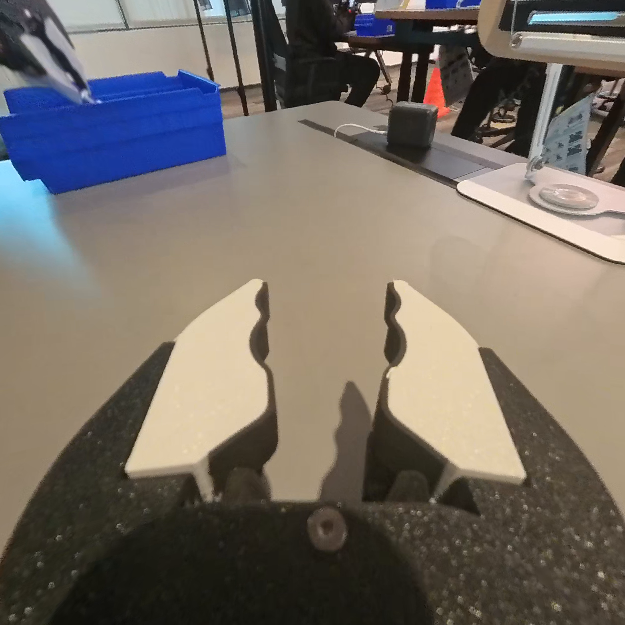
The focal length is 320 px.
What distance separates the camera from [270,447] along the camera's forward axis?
78mm

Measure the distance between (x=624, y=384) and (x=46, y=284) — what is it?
0.491 meters

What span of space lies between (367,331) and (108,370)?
7.74 inches

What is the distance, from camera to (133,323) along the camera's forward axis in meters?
0.281

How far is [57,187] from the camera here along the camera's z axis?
474 mm

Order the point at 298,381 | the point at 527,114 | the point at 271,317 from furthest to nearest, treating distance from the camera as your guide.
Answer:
the point at 527,114 → the point at 271,317 → the point at 298,381

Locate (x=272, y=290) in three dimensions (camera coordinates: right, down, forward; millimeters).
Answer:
(-36, -20, 301)

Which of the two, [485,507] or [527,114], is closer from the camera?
[485,507]

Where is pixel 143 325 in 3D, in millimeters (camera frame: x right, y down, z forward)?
(-141, 11, 279)

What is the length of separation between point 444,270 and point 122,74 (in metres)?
5.239

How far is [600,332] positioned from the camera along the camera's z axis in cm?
24.0

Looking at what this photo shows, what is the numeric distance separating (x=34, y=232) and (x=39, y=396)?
27.0cm

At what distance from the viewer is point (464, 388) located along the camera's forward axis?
77 millimetres

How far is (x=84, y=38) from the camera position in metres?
3.673

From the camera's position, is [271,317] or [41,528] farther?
[271,317]

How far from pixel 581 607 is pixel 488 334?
231 millimetres

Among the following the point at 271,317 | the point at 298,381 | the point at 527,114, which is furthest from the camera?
the point at 527,114

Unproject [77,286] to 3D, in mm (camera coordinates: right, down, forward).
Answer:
(-225, -25, 323)

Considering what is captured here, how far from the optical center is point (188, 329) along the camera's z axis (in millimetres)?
99

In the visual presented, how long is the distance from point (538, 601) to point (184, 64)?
18.330 ft

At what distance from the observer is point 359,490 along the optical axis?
0.176 metres

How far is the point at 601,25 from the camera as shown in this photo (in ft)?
0.882
